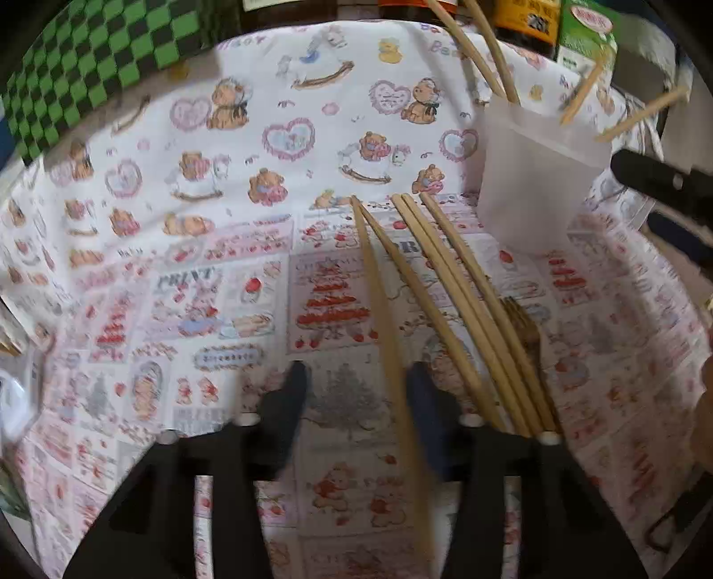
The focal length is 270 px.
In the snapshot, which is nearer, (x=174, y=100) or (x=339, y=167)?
(x=174, y=100)

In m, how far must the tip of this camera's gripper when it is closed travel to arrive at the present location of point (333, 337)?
0.02

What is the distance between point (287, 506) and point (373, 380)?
0.07 metres

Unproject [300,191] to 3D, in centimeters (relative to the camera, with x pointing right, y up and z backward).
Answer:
(-4.2, 8.2, -19.7)

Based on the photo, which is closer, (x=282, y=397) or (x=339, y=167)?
(x=282, y=397)

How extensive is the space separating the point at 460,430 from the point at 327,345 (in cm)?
8.4

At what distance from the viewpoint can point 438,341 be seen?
0.14 m

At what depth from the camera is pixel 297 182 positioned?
0.19 meters

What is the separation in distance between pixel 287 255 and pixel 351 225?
0.05 meters

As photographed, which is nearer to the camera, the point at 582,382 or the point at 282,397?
the point at 282,397

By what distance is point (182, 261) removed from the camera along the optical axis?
185mm

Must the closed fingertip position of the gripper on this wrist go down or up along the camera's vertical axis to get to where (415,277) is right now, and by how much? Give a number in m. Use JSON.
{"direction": "up", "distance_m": 0.047}

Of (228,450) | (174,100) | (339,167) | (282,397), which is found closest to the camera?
(228,450)

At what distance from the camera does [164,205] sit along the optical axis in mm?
169

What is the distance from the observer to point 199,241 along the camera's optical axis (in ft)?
0.65

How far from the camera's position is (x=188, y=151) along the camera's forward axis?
0.14 m

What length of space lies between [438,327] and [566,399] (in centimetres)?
8.9

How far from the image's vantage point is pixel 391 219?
7.90 inches

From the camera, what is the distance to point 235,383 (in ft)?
0.42

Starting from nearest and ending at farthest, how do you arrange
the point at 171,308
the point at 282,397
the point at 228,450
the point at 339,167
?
the point at 228,450
the point at 282,397
the point at 171,308
the point at 339,167

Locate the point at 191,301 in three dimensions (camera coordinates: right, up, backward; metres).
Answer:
(-0.110, -0.003, -0.162)

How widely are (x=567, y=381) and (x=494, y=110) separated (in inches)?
6.70

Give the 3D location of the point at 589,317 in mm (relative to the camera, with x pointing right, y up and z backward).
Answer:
(165, -14, -139)

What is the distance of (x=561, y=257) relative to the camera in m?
0.17

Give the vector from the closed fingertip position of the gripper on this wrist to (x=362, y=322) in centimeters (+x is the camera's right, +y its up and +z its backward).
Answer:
(0.5, 2.1, -1.8)

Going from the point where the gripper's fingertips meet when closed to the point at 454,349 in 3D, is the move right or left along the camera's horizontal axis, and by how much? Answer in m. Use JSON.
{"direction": "right", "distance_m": 0.052}

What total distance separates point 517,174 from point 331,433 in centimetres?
18.2
